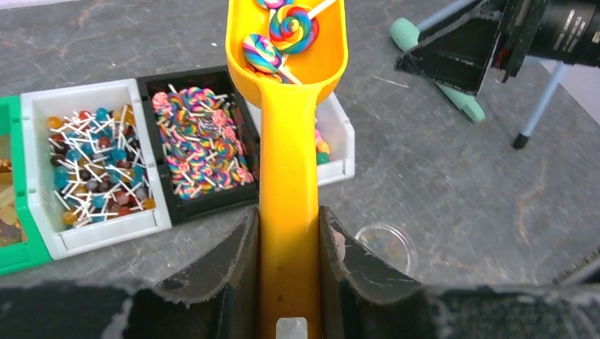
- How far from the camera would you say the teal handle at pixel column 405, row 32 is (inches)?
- 25.0 inches
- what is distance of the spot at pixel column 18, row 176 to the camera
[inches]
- 13.2 inches
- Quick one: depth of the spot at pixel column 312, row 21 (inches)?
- 7.2 inches
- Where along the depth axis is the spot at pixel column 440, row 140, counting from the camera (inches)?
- 22.8 inches
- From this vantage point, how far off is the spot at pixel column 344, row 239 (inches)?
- 4.1 inches
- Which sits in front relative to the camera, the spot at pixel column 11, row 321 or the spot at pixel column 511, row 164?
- the spot at pixel column 11, row 321
